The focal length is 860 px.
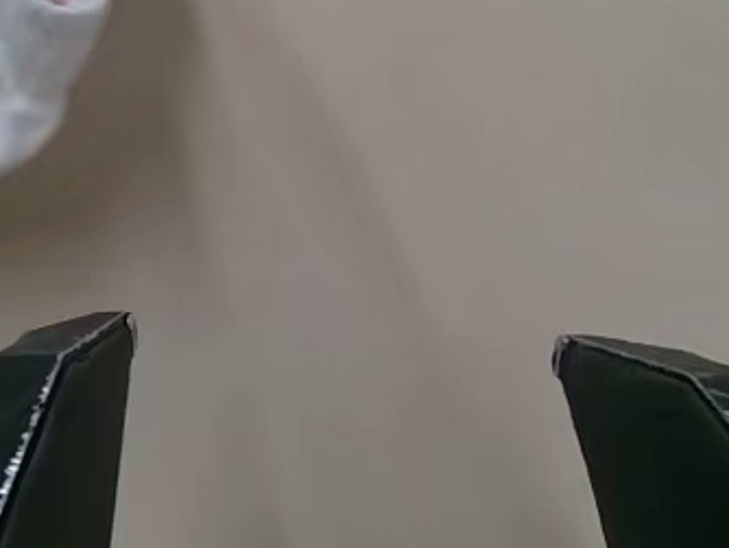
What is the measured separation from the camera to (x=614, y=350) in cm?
9.2

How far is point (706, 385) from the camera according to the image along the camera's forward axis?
7.4 cm

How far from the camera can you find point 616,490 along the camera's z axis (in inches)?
3.53

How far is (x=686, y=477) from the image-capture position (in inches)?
2.96

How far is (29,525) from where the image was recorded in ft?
0.194

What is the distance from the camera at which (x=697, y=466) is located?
0.242 feet

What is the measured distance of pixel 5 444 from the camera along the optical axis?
6.2 cm
